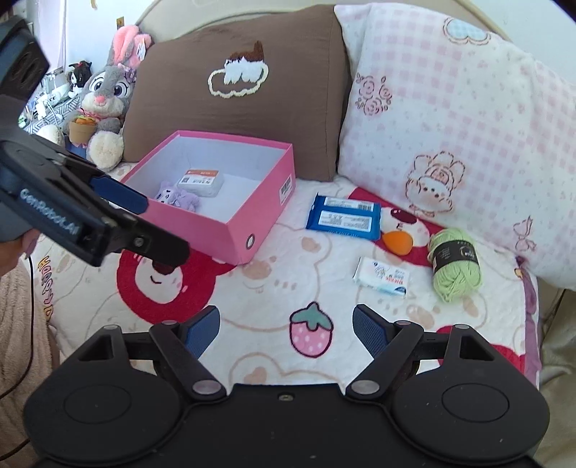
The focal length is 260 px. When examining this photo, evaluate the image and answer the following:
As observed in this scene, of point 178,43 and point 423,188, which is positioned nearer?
point 423,188

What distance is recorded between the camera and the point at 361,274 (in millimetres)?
387

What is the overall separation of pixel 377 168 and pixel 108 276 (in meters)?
0.544

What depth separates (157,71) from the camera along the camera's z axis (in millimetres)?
547

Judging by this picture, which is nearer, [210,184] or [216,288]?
[216,288]

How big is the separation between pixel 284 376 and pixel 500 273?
0.417 metres

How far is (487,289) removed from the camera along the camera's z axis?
35.8 centimetres

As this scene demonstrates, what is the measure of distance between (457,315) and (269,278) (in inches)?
12.02

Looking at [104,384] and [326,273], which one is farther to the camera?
[326,273]

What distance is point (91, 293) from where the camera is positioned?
1.307 feet

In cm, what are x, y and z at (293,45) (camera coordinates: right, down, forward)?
(1.6, -36.9, 38.1)

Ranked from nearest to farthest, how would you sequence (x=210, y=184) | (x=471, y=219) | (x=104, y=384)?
1. (x=104, y=384)
2. (x=471, y=219)
3. (x=210, y=184)

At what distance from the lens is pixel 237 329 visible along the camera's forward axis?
14.36 inches

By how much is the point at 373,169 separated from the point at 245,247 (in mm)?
275

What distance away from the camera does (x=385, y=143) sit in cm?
42.4

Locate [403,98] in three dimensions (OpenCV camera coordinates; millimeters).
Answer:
(193, -246, 356)

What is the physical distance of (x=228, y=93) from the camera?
0.474m

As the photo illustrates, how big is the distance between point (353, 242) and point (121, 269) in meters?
0.428

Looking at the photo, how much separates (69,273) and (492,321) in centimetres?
79.4

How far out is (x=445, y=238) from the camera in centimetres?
36.6

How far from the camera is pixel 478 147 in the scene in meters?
0.335

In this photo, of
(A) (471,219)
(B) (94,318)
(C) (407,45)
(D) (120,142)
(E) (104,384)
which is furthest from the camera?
(D) (120,142)

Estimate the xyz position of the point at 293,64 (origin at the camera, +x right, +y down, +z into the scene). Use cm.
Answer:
(1.5, -33.1, 39.9)
